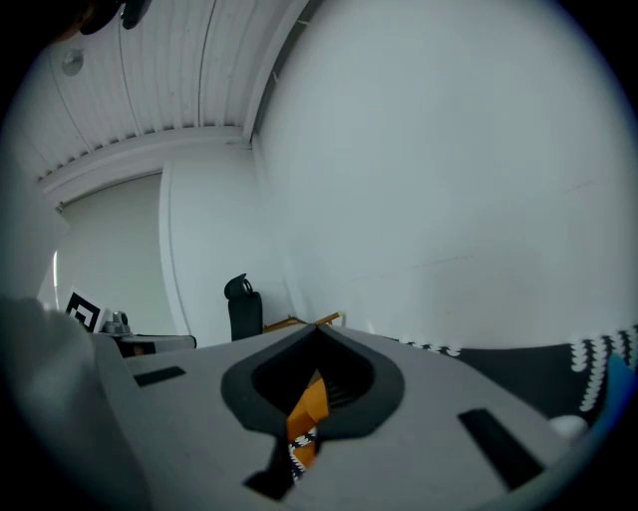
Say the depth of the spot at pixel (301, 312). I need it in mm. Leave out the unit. 1197
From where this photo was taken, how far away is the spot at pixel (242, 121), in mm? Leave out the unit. 1336
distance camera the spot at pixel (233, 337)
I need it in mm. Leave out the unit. 1005
